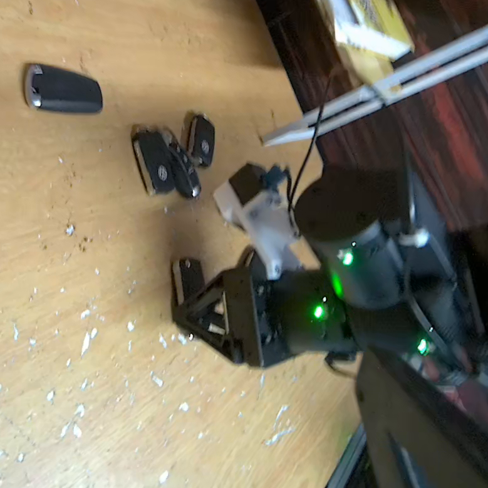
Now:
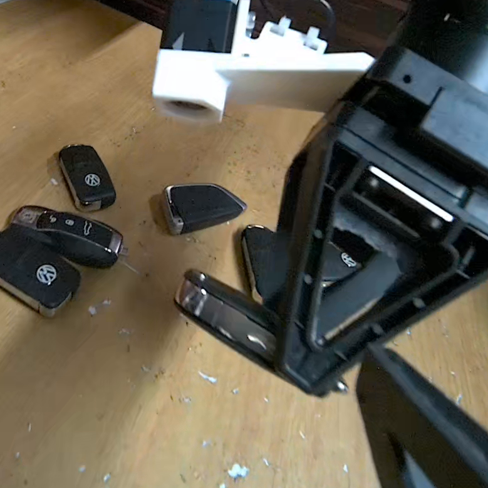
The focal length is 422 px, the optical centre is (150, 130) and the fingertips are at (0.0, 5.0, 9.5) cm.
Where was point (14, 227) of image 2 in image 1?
[158, 134]
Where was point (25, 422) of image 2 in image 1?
[117, 227]
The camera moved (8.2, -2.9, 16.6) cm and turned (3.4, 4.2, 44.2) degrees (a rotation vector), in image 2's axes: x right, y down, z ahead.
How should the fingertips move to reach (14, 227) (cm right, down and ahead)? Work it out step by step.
Same point in image 1: (158, 134)
Lens distortion: small
With the camera's turn undone = (158, 134) rotated by (-3.4, -4.2, -44.2) degrees = (140, 161)
Disparity in x = 140 - 14 = 126 px
Pixels from centre = 140 - 150 = -10 px
Depth = (focal length * move right - pixels from centre * move ahead) / disparity = (422 * 8.2 - (-10) * 16.6) / 126 = (3460.4 - (-166)) / 126 = 3626.4 / 126 = 28.8 cm
Right of the camera ~ -9.3 cm
Down from the camera ~ 6.2 cm
From the fingertips = (right, down, depth) - fingertips = (-9.3, 6.2, 28.8) - (0.0, 5.0, 9.5) = (-9.3, 1.2, 19.3) cm
Is that point where the fingertips would close? no
